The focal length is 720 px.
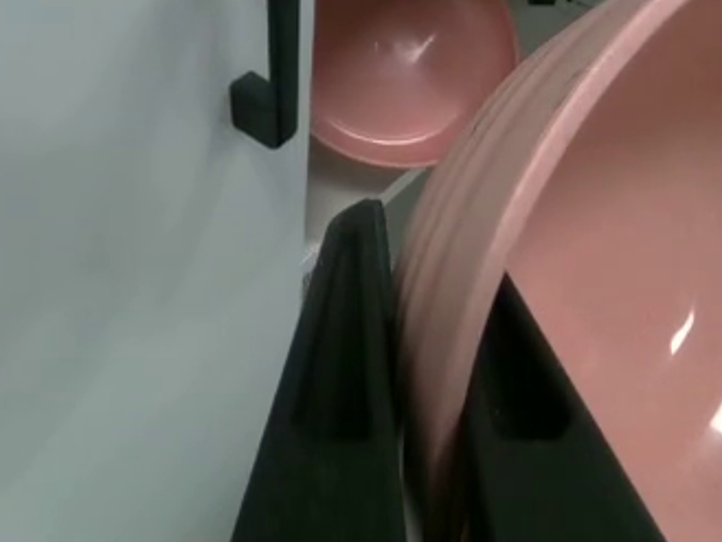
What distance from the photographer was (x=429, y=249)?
0.094 m

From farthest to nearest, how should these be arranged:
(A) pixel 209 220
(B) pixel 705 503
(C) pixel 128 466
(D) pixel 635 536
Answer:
(C) pixel 128 466
(A) pixel 209 220
(B) pixel 705 503
(D) pixel 635 536

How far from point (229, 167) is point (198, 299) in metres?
0.063

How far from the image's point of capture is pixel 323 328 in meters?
0.092

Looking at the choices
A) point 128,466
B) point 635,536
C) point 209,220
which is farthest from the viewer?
point 128,466

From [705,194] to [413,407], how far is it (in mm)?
99

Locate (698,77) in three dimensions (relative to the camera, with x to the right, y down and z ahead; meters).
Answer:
(0.061, -0.035, 0.131)

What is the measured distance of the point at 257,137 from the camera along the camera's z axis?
247 mm

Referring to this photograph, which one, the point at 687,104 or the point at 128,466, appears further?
the point at 128,466

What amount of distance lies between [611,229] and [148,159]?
0.141m

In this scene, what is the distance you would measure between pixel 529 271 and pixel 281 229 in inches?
7.52

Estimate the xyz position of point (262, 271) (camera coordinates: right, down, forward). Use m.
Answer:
(-0.045, 0.000, 0.332)

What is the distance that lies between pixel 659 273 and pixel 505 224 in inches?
3.64

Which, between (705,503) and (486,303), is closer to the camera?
(486,303)

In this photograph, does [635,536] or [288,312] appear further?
[288,312]

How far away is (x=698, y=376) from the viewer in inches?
6.44

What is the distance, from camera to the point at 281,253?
33.7cm

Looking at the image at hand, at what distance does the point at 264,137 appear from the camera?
0.245 metres

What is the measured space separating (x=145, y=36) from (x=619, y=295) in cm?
13.9

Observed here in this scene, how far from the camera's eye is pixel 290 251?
0.345m

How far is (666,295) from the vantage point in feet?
0.521

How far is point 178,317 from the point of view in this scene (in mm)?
292

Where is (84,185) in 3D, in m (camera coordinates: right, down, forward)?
(-0.079, -0.025, 0.207)
